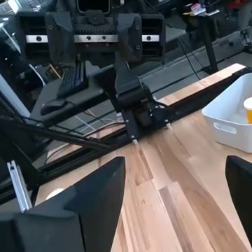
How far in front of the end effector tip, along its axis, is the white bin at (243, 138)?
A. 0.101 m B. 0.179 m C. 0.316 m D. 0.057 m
C. 0.316 m
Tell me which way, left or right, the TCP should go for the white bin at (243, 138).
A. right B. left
A. right
